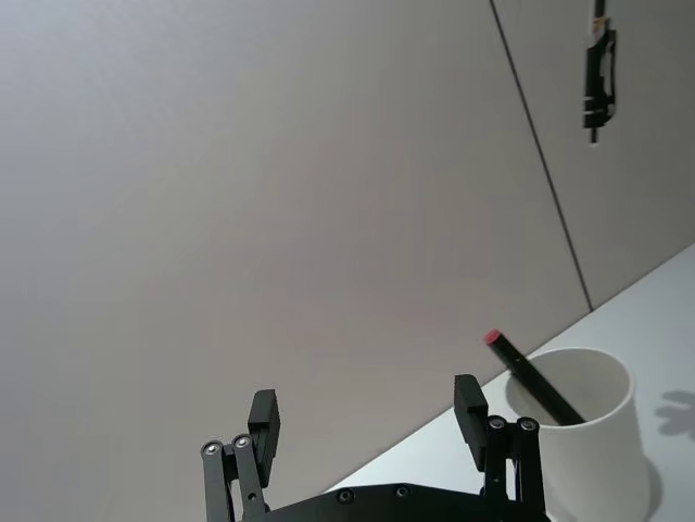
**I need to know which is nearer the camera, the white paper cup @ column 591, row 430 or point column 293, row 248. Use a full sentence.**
Between the white paper cup @ column 591, row 430 and point column 293, row 248, the one that comes first in depth is the white paper cup @ column 591, row 430.

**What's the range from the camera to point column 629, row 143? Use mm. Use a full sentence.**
Seen from the camera, point column 629, row 143 lies at a depth of 545 mm.

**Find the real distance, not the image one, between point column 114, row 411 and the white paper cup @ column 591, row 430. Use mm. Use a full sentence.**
The real-world distance between point column 114, row 411 and the white paper cup @ column 591, row 430 is approximately 391 mm.

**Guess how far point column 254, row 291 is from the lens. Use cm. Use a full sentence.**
In camera coordinates, point column 254, row 291 has a depth of 42.0 cm.

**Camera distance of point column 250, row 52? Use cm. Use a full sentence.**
The camera sees point column 250, row 52 at a depth of 39.2 cm.

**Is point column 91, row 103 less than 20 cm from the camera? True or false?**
false

